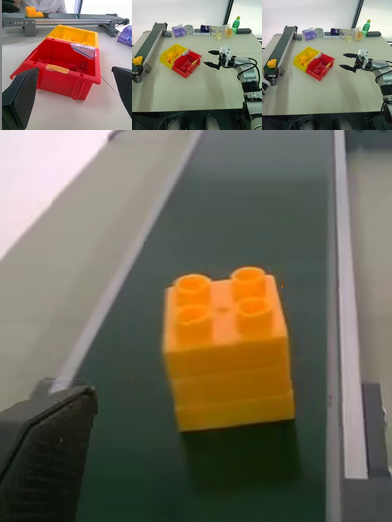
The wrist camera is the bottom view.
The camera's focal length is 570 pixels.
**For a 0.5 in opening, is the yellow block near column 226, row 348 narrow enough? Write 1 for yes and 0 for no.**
0

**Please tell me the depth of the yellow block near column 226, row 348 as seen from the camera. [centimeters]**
approx. 14.5 cm

